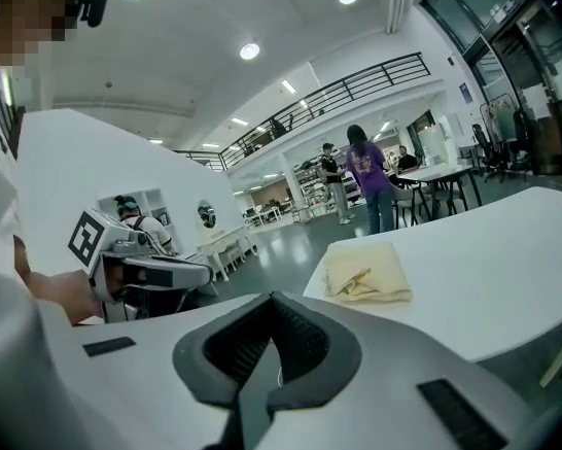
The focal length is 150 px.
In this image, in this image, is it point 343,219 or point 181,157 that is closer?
point 181,157

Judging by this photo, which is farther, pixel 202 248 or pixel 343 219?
pixel 343 219

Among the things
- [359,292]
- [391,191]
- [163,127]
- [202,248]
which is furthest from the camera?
[163,127]

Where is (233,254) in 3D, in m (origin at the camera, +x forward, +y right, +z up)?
(3.142, -0.991, -0.630)

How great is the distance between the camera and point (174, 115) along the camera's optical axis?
485.6 cm

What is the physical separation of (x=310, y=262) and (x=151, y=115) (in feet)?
24.976

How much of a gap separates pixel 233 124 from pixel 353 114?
6048 mm

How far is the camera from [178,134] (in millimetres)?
6263

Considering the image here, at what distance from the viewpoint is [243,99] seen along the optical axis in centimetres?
490.4

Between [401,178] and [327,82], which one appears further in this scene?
[327,82]

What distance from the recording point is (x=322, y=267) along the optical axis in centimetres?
61.5

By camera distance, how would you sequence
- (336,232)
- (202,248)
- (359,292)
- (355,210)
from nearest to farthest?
1. (359,292)
2. (202,248)
3. (336,232)
4. (355,210)

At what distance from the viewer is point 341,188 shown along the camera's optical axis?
3374 mm

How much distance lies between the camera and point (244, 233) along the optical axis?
3.396 meters

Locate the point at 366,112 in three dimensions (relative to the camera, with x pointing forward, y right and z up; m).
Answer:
(3.450, 2.445, 3.077)

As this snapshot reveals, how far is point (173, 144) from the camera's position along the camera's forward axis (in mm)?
6591

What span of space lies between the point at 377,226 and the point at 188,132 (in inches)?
339.49

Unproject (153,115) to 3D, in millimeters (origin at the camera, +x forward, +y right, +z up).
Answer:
(4245, -5057, 4314)

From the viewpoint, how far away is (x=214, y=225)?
3145 mm

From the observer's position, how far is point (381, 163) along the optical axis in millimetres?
1610

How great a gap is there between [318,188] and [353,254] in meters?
4.848

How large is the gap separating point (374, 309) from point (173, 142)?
9.607 meters

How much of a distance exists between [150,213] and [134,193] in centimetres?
39.8
